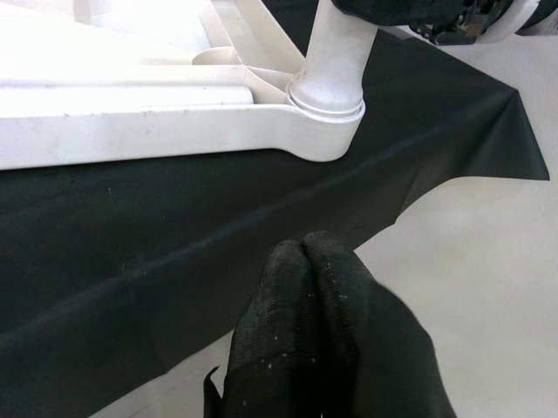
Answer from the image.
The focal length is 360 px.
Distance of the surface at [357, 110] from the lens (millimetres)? 272 mm.
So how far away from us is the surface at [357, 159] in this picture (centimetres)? 30.4 cm.
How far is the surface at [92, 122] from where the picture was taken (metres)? 0.217 m.
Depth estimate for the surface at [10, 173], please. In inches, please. 8.9 in.
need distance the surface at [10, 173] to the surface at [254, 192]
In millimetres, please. 156 mm.
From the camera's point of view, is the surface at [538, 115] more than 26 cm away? Yep.
